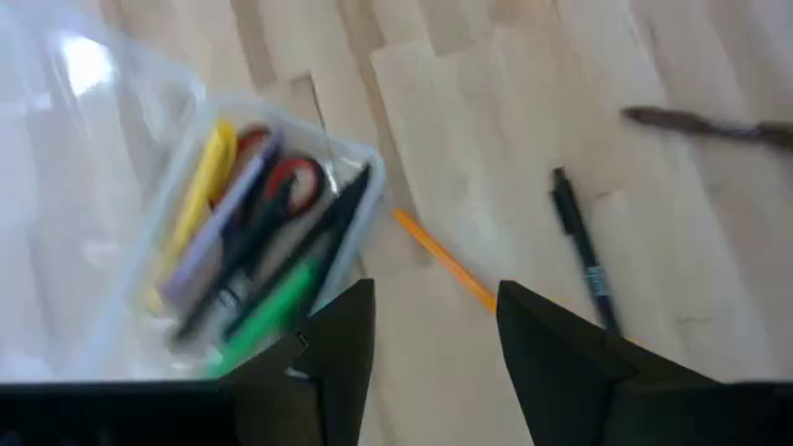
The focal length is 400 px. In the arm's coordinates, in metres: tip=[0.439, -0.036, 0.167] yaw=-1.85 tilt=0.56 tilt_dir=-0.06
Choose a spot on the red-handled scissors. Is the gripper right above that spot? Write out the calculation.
Red-handled scissors: at (294, 181)
Going straight down, the gripper lands at: (449, 303)
Gap right in the picture ~ -0.100 m
Gap up in the picture ~ 0.082 m
Picture right, in the arm's axes = (cos(yaw), sin(yaw)) = (cos(-1.85), sin(-1.85)) = (-0.276, -0.961)
Picture up, in the arm's axes = (-sin(yaw), cos(yaw)) = (0.961, -0.276)
Move = gap right * picture right + gap up * picture up = -0.100 * (-0.276, -0.961) + 0.082 * (0.961, -0.276) = (0.106, 0.073) m
Target = tip + move = (0.439, -0.036) + (0.106, 0.073) = (0.545, 0.037) m
Distance to move = sqrt(0.106**2 + 0.073**2) = 0.129 m
Lined up (within 0.02 m)? 0.129 >= 0.02, so no
